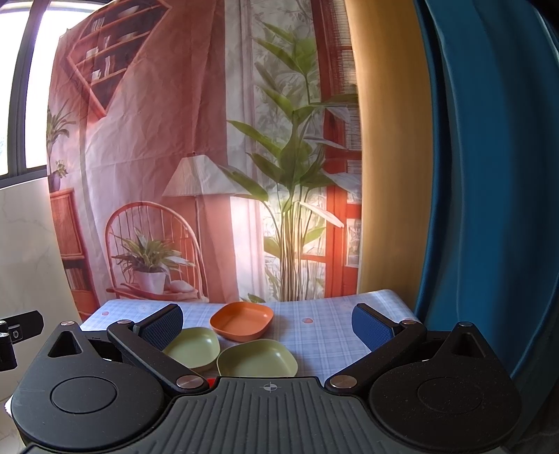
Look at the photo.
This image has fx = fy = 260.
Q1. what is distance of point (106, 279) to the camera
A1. 91.9 centimetres.

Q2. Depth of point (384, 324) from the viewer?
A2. 10.2 centimetres.

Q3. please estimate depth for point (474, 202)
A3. 33.9 centimetres.

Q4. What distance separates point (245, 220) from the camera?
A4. 78.0 centimetres.

